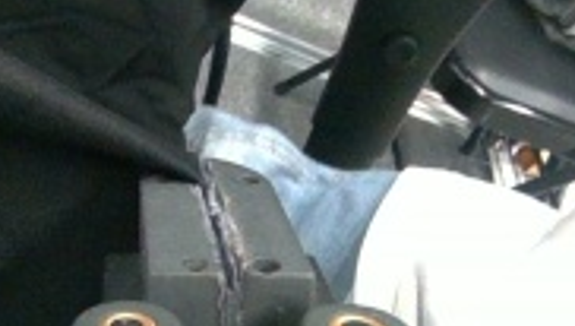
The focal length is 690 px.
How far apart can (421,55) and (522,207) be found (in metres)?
0.157

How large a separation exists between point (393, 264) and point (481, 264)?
0.037 meters

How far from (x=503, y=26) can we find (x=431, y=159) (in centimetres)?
50.2

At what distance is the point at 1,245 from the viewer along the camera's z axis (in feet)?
0.578

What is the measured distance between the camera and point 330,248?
0.351 meters

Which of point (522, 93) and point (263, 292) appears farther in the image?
point (522, 93)

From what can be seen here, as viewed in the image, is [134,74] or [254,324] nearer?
[254,324]

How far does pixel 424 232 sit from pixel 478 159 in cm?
120.3

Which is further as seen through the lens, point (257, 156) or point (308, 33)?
point (308, 33)

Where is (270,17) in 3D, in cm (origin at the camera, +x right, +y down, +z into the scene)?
(-4.5, -32.4, 156.4)

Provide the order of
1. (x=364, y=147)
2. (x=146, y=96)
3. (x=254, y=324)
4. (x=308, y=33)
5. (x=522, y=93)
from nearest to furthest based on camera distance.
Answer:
(x=254, y=324)
(x=146, y=96)
(x=364, y=147)
(x=522, y=93)
(x=308, y=33)

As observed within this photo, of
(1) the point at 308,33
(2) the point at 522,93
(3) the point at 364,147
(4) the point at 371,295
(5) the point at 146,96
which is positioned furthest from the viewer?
(1) the point at 308,33

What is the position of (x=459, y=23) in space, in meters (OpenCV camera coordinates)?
(0.112, -0.094, 0.502)

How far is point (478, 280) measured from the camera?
313 mm

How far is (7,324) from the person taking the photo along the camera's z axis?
0.173 meters

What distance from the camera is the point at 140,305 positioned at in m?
0.076

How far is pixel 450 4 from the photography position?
1.602ft

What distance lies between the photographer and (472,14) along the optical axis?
50.3 centimetres

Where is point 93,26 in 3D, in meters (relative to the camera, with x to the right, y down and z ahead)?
(-0.073, -0.052, 0.252)

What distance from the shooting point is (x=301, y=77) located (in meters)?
1.382

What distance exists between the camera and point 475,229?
36.6cm

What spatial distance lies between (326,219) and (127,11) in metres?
0.156

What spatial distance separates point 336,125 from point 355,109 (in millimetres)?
23
